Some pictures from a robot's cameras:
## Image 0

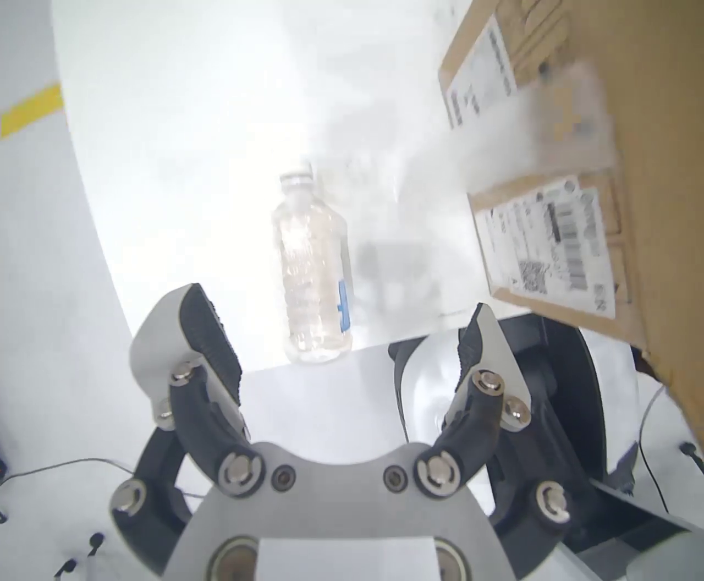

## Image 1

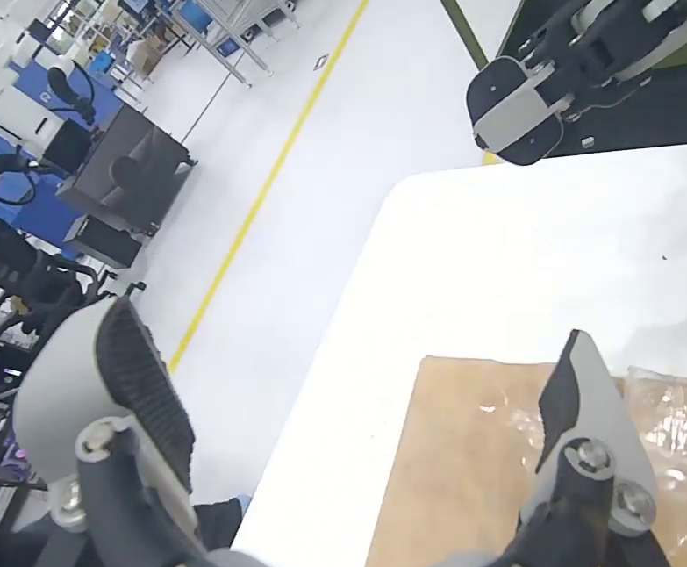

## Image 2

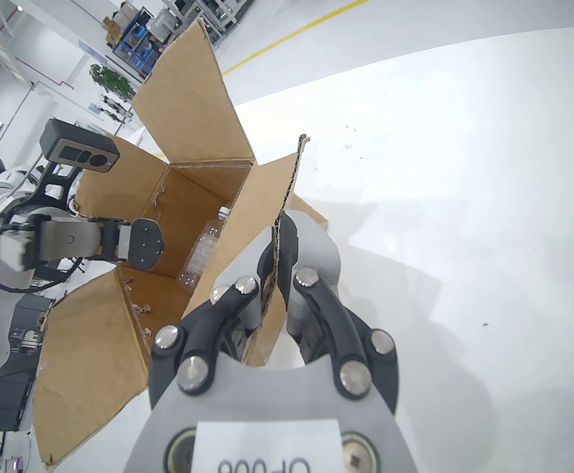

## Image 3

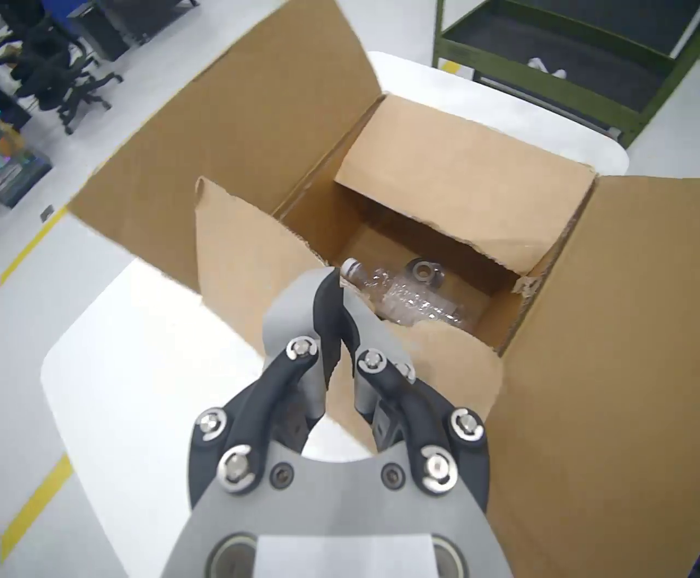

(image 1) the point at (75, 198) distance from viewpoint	3366 millimeters
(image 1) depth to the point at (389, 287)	573 millimeters
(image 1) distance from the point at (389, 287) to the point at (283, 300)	1337 millimeters
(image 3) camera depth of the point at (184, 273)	232 millimeters
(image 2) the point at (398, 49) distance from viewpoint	1191 millimeters
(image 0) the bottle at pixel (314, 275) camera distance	225 millimeters
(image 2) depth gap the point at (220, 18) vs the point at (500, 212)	3706 millimeters
